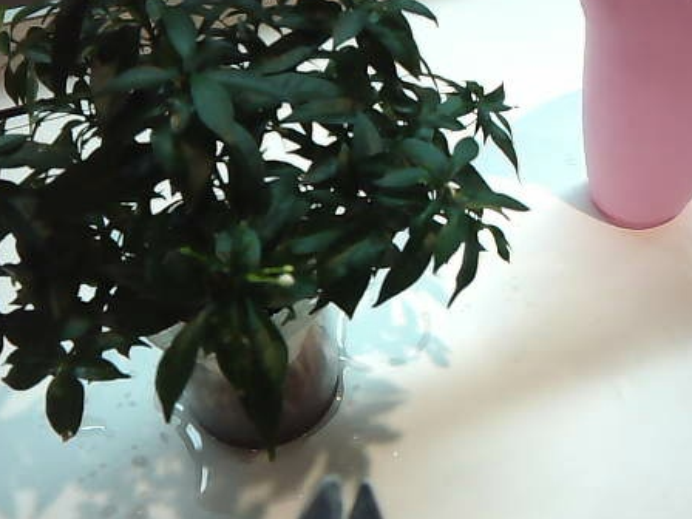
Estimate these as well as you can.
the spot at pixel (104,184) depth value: 9.3 inches
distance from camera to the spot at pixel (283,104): 8.7 inches
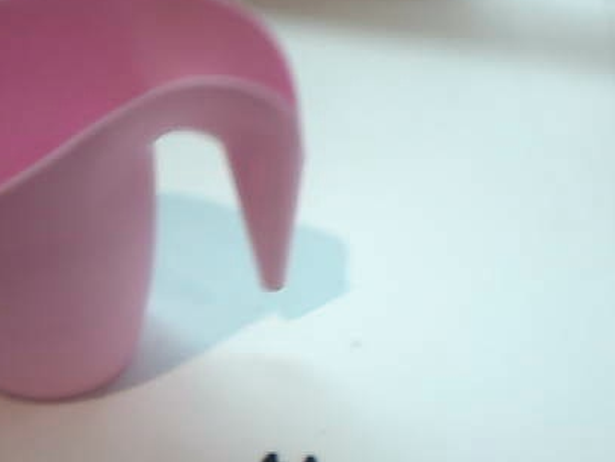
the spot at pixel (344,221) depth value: 17.7 inches
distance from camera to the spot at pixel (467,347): 15.5 inches
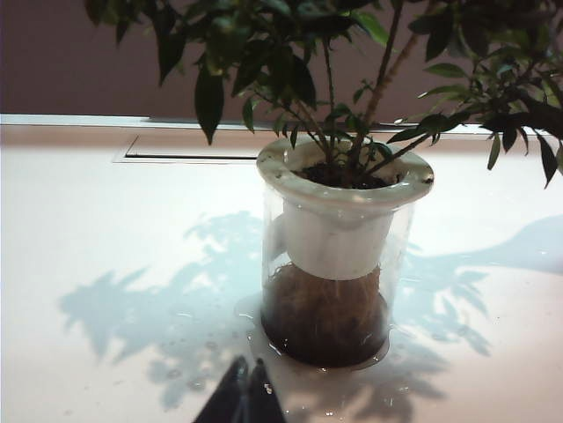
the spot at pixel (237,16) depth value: 5.4 inches
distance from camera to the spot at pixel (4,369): 10.5 inches
